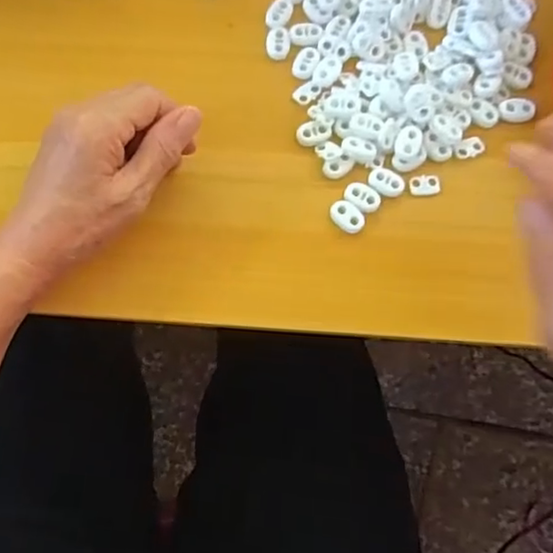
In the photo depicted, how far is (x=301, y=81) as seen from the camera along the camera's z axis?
40.3cm

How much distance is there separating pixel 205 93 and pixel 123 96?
9.4 centimetres

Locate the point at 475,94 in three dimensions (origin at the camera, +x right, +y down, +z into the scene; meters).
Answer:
(0.121, -0.116, 0.415)

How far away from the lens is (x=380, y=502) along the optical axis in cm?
50.1

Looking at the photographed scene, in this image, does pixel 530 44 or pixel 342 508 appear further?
pixel 342 508

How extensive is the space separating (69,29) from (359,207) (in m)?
0.23

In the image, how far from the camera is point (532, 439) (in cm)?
90.7

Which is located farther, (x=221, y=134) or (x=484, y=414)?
(x=484, y=414)

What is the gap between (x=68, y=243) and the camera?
1.013 feet

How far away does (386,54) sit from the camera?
0.41m

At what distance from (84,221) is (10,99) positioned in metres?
0.13

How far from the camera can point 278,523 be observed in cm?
49.3

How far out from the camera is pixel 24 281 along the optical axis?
30.4 cm

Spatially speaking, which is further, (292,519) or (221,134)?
(292,519)

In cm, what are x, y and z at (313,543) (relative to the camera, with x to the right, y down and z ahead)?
(2.5, 21.3, 48.4)

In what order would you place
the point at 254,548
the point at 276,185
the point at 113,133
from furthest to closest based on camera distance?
the point at 254,548
the point at 276,185
the point at 113,133

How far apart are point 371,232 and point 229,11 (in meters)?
0.18

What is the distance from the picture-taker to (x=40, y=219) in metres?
0.31

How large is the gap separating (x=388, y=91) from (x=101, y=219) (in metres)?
0.20

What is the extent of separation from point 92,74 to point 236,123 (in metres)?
0.10

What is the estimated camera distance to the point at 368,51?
407 millimetres

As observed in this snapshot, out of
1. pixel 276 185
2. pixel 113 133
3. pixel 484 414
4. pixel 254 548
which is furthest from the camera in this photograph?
pixel 484 414

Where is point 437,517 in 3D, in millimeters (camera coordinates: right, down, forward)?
(210, 333, 871)
